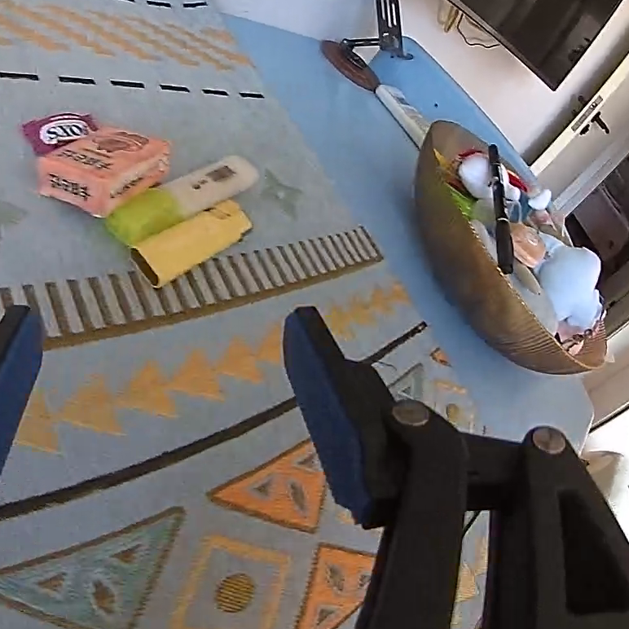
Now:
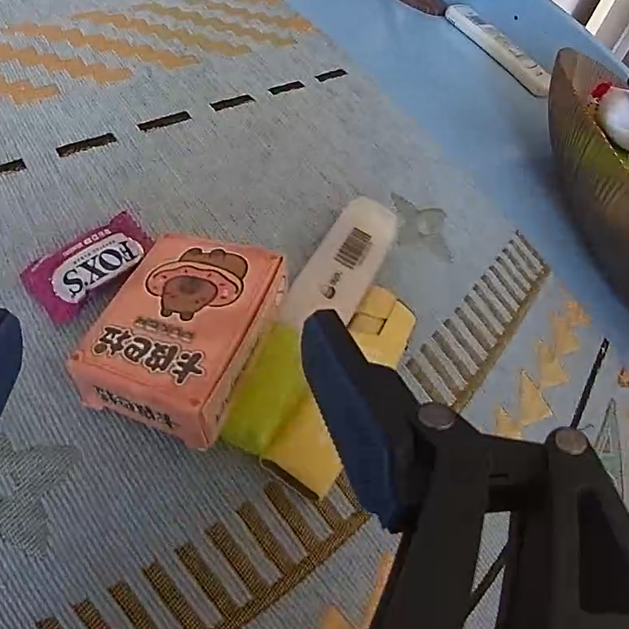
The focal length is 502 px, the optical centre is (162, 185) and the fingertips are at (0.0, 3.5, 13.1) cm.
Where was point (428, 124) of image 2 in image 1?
[319, 146]
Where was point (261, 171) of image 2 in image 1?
[178, 129]
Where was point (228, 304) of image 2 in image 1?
[132, 151]
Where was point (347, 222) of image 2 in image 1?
[222, 162]
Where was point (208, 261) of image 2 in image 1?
[127, 136]
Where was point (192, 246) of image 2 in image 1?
[121, 131]
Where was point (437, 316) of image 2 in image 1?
[273, 241]
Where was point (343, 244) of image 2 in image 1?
[215, 170]
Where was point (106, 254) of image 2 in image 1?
[73, 126]
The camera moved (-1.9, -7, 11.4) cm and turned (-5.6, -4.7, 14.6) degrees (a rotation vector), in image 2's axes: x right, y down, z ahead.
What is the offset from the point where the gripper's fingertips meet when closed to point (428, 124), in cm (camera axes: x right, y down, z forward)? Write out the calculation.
Same point in image 1: (319, 146)
Lens distortion: too large to triangulate
Estimated depth ≈ 27.6 cm
Right of the camera ≈ 16.4 cm
Down from the camera ≈ -3.8 cm
From the fingertips = (right, down, depth) - fingertips = (16.4, -3.8, 27.6) - (0.0, 3.5, 13.1) = (16.4, -7.3, 14.5) cm
Would closing now pinch that exact spot? no
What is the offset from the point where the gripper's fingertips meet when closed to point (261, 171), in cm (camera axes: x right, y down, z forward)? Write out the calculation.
Same point in image 1: (178, 129)
Lens distortion: small
Corrected for the turn = (178, 129) rotated by (5.6, 4.7, -14.6) degrees = (198, 71)
Parallax in y = 71 - 171 = -100 px
Pixels from centre = 71 - 185 = -114 px
Depth = (focal length × move down - pixels from centre × move ahead) / parallax = (502 × (-7) - (-114) × 11.4) / (-100) = (-3514 - (-1299.6)) / (-100) = -2214.4 / (-100) = 22.1 cm
Right of the camera = (x - centre x) × depth / focal length = (261 - 162) × 22.1 / 502 = 4.4 cm
Down from the camera = (y - centre y) × depth / focal length = (171 - 185) × 22.1 / 502 = -0.6 cm
From the fingertips = (right, down, depth) - fingertips = (4.4, -0.6, 22.1) - (0.0, 3.5, 13.1) = (4.4, -4.1, 9.0) cm
Would closing now pinch that exact spot? no
